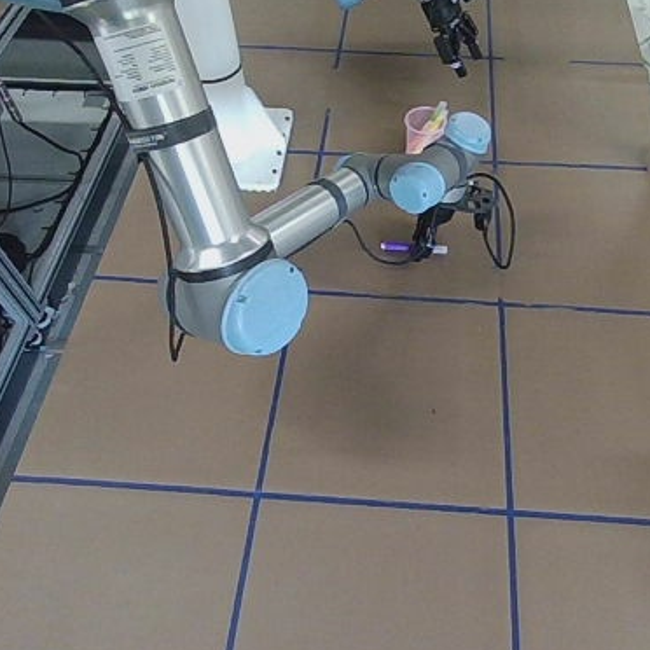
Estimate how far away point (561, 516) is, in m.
1.003
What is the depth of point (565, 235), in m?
1.343
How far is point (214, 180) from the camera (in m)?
0.690
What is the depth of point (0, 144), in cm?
261.0
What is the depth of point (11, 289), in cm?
200.6
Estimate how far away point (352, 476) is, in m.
1.042
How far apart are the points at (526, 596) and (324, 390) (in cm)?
45.8
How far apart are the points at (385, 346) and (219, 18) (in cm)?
67.7
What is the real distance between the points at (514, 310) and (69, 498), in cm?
83.4
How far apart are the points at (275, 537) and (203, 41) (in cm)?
89.5
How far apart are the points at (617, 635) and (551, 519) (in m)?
0.176
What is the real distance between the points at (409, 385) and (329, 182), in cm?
37.6
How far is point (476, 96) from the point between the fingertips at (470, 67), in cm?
16.7
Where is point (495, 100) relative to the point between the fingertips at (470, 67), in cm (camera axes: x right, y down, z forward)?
8.2, 2.3, 15.3
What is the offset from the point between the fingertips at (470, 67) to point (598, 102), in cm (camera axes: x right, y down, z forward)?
33.5, 3.0, 14.7
